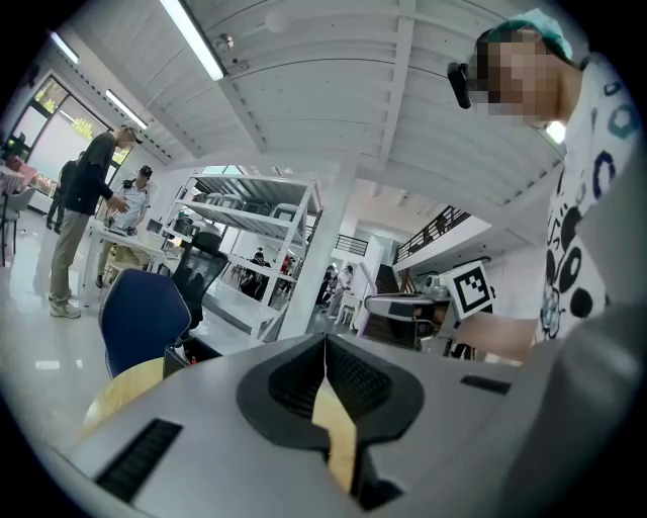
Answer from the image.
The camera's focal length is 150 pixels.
1. What's the distance to the point at (432, 281) from the camera position?
[1] 0.09 m [2] 0.24 m [3] 0.15 m [4] 0.38 m
[2]
2. What's the distance from my viewpoint to the point at (448, 264)?
[1] 1.65 m [2] 2.58 m [3] 4.05 m
[3]
3. camera to the point at (394, 362) distance pls
[1] 0.17 m [2] 0.07 m [3] 0.11 m [4] 0.05 m
[2]
4. In terms of distance from the camera, does the point at (399, 143) exceed the point at (205, 185)?
[1] Yes [2] No
[2]
5. What is the distance between the camera and the point at (420, 144)?
[1] 2.84 m [2] 1.40 m
[2]
